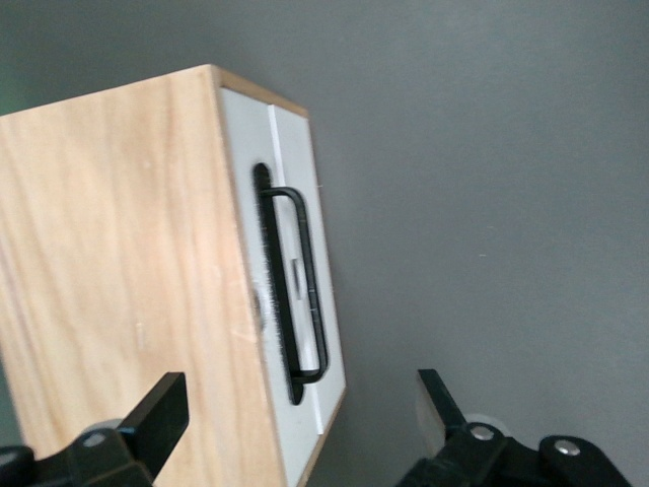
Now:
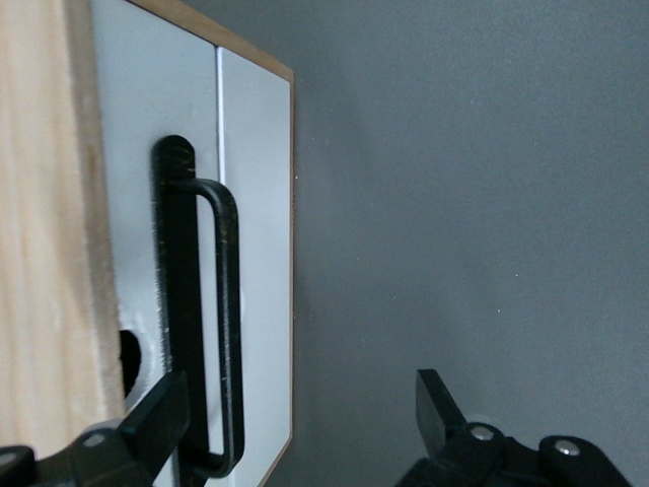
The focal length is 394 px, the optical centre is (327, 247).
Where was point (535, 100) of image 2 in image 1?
[480, 104]
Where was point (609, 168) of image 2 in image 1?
[538, 141]
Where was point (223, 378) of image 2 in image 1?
[312, 309]
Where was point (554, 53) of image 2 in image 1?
[485, 71]
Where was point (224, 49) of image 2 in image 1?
[273, 105]
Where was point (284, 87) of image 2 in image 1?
[305, 123]
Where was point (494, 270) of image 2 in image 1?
[475, 226]
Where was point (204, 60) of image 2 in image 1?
[265, 114]
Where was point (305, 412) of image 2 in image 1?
[354, 365]
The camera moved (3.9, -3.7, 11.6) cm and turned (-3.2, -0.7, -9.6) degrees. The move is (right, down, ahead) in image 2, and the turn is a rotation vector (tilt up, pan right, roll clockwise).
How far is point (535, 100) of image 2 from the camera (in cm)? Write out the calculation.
Match in image 1: (480, 104)
Lens distortion: small
Corrected for the turn = (480, 104) rotated by (3.2, 0.7, 9.6) degrees = (513, 107)
Parallax in x = 513 − 535 = -22 px
Pixels from centre = 513 − 327 = 186 px
Depth = (focal length × move right − pixels from centre × move ahead) ÷ parallax = (394 × 3.9 − 186 × 11.6) ÷ (-22) = (1536.6 − 2157.6) ÷ (-22) = -621 ÷ (-22) = 28.2 cm
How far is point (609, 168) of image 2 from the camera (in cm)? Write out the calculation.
Match in image 1: (538, 141)
Lens distortion: small
Corrected for the turn = (538, 141) rotated by (3.2, 0.7, 9.6) degrees = (564, 154)
Parallax in x = 564 − 609 = -45 px
Pixels from centre = 564 − 327 = 237 px
Depth = (focal length × move right − pixels from centre × move ahead) ÷ parallax = (394 × 3.9 − 237 × 11.6) ÷ (-45) = (1536.6 − 2749.2) ÷ (-45) = -1212.6 ÷ (-45) = 26.9 cm
